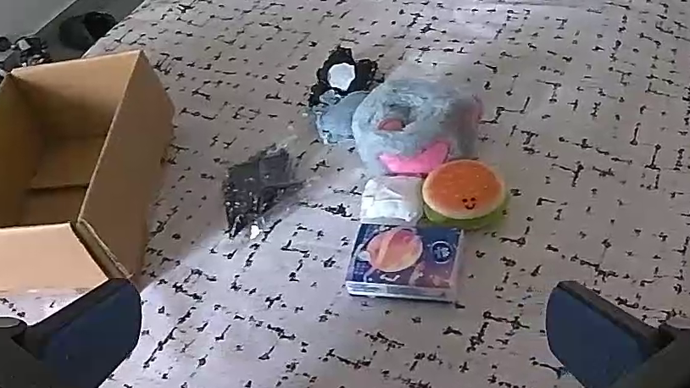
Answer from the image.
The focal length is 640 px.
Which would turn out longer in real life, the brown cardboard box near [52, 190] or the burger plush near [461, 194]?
brown cardboard box
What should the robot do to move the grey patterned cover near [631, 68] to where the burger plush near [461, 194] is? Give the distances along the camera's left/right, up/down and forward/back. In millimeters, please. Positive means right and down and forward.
(-189, 104, -113)
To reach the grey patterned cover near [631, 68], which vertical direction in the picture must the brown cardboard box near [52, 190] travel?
up
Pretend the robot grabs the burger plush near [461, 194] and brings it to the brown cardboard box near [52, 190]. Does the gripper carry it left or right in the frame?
left
